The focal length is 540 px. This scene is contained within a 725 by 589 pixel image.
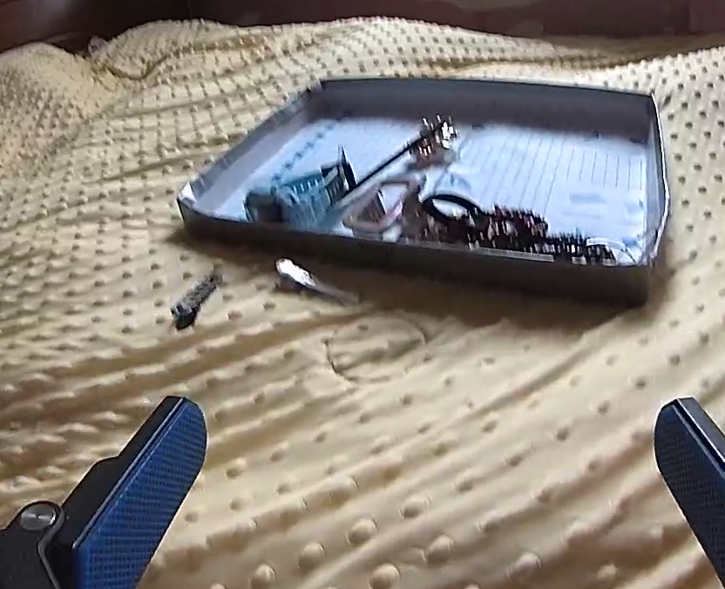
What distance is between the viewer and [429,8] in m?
1.185

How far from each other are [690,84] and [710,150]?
0.106 metres

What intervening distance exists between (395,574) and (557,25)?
120.5 cm

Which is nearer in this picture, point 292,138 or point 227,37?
point 292,138

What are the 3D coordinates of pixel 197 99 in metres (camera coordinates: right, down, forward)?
(-0.214, -0.239, 0.625)

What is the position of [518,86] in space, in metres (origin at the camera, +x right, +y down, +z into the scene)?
(0.144, -0.194, 0.460)

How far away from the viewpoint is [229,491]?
227mm

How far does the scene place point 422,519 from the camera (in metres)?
0.191

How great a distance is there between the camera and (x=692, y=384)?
206 mm

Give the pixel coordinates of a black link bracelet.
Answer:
(196, 299)

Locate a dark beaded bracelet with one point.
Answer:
(527, 236)

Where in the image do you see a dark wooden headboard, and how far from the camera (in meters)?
[30,1], 1.043 meters

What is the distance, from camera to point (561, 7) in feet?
3.352

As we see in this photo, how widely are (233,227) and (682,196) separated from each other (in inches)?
12.94

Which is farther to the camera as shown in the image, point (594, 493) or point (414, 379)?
point (414, 379)

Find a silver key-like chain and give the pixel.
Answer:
[431, 140]

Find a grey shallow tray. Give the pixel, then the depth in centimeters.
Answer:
[423, 258], 31.7 centimeters

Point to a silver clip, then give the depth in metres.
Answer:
[314, 284], 0.328 metres

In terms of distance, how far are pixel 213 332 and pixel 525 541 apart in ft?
0.669

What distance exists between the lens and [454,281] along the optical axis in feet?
1.046

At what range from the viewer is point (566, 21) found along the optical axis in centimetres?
103.3

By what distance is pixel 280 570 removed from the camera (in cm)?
18.8
